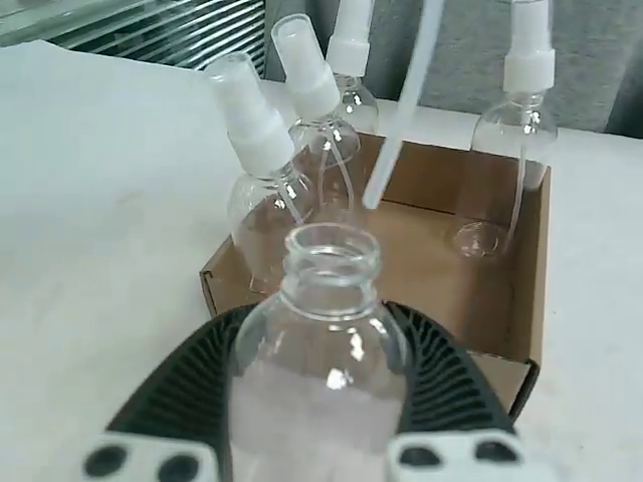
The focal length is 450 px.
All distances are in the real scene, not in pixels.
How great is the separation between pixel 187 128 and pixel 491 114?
0.29 m

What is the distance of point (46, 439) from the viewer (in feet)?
0.69

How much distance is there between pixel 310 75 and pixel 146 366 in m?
0.17

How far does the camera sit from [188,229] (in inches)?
12.64

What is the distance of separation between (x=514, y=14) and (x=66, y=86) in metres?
0.48

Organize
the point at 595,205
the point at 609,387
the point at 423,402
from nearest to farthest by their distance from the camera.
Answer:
the point at 423,402 < the point at 609,387 < the point at 595,205

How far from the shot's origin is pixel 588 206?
1.114 ft

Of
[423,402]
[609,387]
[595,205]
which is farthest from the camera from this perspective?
[595,205]

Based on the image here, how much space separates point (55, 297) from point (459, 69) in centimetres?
40.2

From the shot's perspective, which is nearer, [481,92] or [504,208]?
[504,208]

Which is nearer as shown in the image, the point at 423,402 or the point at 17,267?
the point at 423,402

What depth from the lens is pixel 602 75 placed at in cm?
40.5

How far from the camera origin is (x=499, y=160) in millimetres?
254

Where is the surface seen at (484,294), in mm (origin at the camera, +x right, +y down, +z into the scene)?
(91, 32, 268)

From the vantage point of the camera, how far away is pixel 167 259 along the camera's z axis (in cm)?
29.8

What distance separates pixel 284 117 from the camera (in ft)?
1.47

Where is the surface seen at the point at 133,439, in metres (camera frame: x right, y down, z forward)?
(-0.032, 0.032, 0.074)

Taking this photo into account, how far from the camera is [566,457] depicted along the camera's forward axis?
0.667 feet

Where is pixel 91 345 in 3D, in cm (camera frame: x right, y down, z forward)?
(-13.1, 5.7, 25.0)

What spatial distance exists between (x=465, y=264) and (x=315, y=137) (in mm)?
129

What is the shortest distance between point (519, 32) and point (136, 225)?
26.8 centimetres

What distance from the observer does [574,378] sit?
0.769 feet

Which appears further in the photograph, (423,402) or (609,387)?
(609,387)
